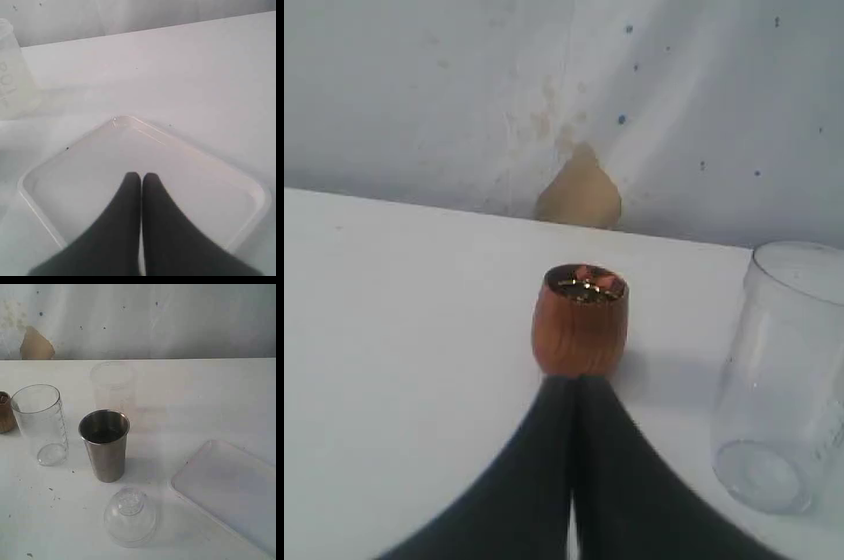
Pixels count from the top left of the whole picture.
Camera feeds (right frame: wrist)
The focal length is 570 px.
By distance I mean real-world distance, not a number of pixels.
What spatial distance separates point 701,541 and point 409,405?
36.5cm

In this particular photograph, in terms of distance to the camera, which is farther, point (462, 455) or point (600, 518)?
point (462, 455)

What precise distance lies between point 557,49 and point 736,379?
48.3 cm

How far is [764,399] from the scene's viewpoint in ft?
1.07

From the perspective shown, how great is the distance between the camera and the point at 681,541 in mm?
64

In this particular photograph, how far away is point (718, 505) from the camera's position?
0.36 m

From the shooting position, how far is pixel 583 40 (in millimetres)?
670

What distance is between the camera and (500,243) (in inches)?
26.42

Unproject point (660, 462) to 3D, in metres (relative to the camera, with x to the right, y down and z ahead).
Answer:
(0.014, 0.026, 0.083)

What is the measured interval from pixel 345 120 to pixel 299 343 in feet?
1.27

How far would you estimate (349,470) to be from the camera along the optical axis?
0.35 m

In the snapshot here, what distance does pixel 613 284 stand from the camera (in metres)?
0.45

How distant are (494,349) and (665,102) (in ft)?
1.31

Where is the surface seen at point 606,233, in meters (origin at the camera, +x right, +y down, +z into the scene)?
(0.055, -0.060, 0.741)

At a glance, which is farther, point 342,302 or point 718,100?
point 718,100

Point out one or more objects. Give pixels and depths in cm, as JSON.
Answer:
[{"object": "measuring cup", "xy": [799, 372], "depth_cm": 30.8}, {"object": "wooden cup", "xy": [579, 321], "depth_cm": 40.7}]

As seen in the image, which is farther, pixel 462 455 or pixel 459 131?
pixel 459 131

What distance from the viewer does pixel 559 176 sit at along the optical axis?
752 millimetres
